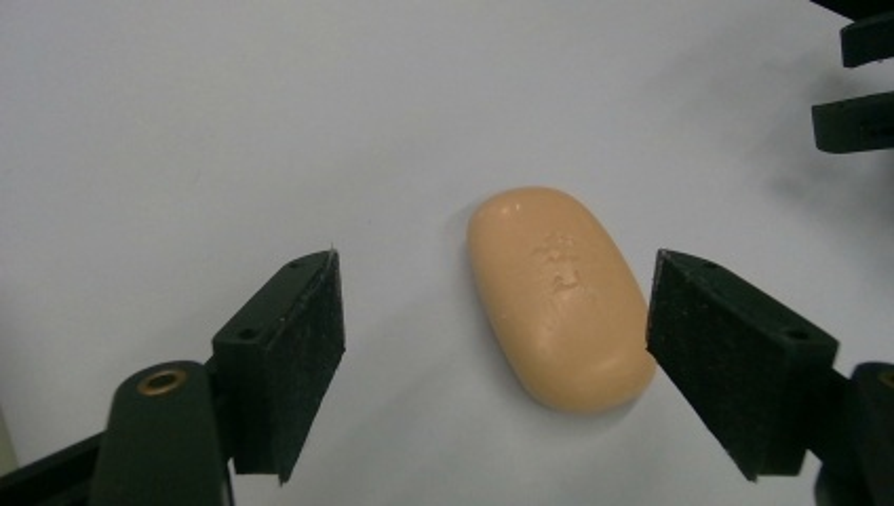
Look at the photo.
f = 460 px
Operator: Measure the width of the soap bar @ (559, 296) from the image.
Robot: 5.6cm
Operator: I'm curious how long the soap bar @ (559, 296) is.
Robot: 8.7cm
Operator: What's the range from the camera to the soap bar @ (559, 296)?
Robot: 15.6cm
